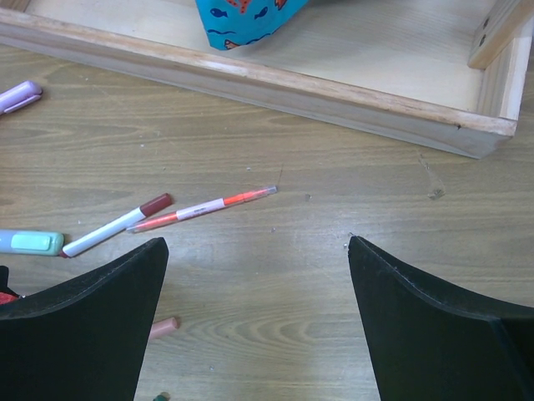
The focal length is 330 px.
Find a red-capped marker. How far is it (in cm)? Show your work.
Pixel: (158, 204)
Endpoints: (61, 255), (171, 197)
Apparent size = √((171 − 61)² + (255 − 197)²) = 124 px
Actual size ≈ 12.4 cm
Distance = focal length × actual size / apparent size = 330 × 12.4 / 124 = 33.0 cm
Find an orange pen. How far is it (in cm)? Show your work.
Pixel: (192, 212)
Endpoints: (128, 230), (276, 187)
Apparent size = √((276 − 128)² + (230 − 187)²) = 154 px
Actual size ≈ 15.5 cm
Distance = focal length × actual size / apparent size = 330 × 15.5 / 154 = 33.2 cm
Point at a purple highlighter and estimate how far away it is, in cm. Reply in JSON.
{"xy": [25, 93], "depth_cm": 36.1}
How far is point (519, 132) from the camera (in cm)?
32.6
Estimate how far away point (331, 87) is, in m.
0.29
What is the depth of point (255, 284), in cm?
31.3
